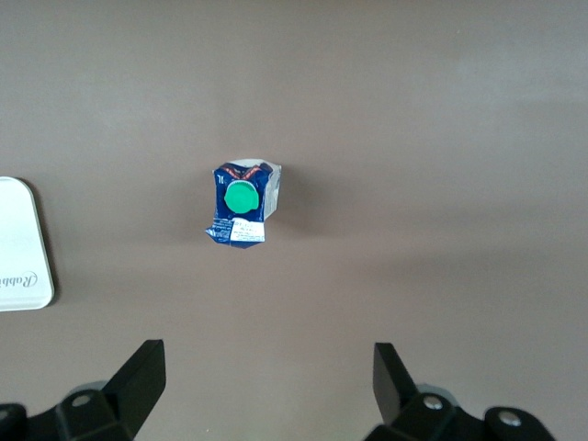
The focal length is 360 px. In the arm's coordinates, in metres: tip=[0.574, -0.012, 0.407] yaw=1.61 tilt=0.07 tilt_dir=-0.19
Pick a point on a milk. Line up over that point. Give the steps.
Milk: at (241, 205)
Where the gripper would land: (290, 214)
Gap right in the image ≈ -0.045 m
Gap up in the image ≈ 0.041 m
Image right, in the arm's axes = (cos(yaw), sin(yaw)) = (cos(1.61), sin(1.61)) = (-0.039, 0.999)
Image up, in the arm's axes = (-sin(yaw), cos(yaw)) = (-0.999, -0.039)
Move = gap right · image right + gap up · image up = -0.045 · (-0.039, 0.999) + 0.041 · (-0.999, -0.039) = (-0.039, -0.047) m
New position = tip + move = (0.574, -0.012) + (-0.039, -0.047) = (0.535, -0.059) m
Distance to move = √((-0.039)² + (-0.047)²) = 0.061 m
Lined up to begin with (within 0.02 m)? 0.061 ≥ 0.02, so no
